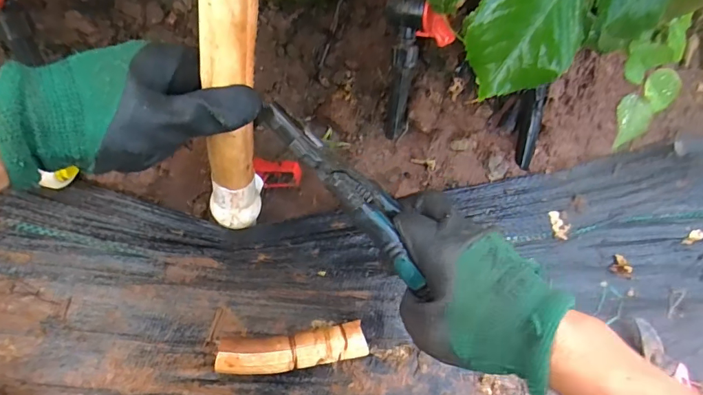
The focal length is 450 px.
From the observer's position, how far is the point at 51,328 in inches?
16.32

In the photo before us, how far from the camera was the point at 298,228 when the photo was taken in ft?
1.311

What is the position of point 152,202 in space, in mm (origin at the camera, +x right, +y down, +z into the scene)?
(-176, 5, 400)

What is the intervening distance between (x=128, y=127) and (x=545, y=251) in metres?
0.402

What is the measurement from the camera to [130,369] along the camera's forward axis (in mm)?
415

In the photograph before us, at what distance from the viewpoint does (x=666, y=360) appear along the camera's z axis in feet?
1.591

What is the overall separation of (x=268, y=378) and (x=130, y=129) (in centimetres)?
28.9

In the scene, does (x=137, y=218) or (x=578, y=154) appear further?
(x=578, y=154)

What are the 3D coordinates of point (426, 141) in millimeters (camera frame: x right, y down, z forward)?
(71, -53, 425)

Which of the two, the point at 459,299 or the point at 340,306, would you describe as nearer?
the point at 459,299

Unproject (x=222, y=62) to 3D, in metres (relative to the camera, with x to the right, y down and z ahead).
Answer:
(-0.072, -0.076, 0.254)

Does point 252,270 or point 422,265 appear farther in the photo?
point 252,270

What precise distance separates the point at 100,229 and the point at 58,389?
0.149m

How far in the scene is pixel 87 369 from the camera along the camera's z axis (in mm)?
413

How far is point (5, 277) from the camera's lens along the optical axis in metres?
0.412

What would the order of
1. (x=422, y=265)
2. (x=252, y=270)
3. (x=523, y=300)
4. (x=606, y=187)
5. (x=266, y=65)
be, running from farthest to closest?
(x=606, y=187), (x=252, y=270), (x=266, y=65), (x=422, y=265), (x=523, y=300)

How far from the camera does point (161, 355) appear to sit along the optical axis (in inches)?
16.54

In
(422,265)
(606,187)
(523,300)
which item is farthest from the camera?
(606,187)

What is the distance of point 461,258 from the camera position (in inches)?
10.79

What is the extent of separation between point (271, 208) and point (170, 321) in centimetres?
14.2

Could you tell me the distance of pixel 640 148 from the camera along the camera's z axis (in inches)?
19.72

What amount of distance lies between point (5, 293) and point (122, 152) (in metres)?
0.282

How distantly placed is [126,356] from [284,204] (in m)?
0.200
